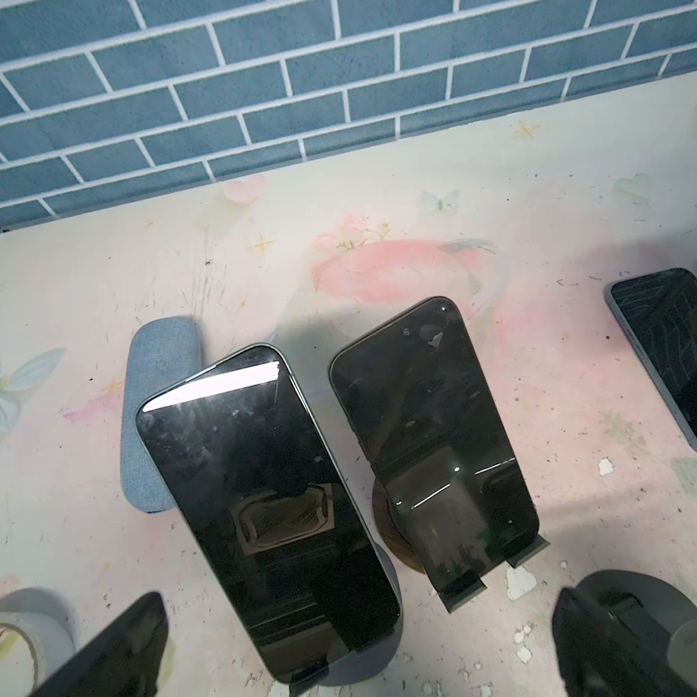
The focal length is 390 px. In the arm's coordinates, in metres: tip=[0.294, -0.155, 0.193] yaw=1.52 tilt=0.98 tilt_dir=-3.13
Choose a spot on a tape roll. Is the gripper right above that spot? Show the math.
Tape roll: at (1, 657)
Going straight down, the gripper lands at: (371, 612)
Error right in the picture ≈ -0.266 m
Error up in the picture ≈ -0.024 m
Picture right, in the arm's axes = (cos(yaw), sin(yaw)) = (cos(1.52), sin(1.52)) = (0.051, 0.999)
Picture up, in the arm's axes = (-sin(yaw), cos(yaw)) = (-0.999, 0.051)
Move = error right × picture right + error up × picture up = -0.266 × (0.051, 0.999) + (-0.024) × (-0.999, 0.051) = (0.010, -0.267) m
Goal = tip + move = (0.294, -0.155) + (0.010, -0.267) = (0.304, -0.422) m
Distance to move = √(0.010² + (-0.267)²) = 0.267 m
Lined up (within 0.02 m)? 0.267 ≥ 0.02, so no
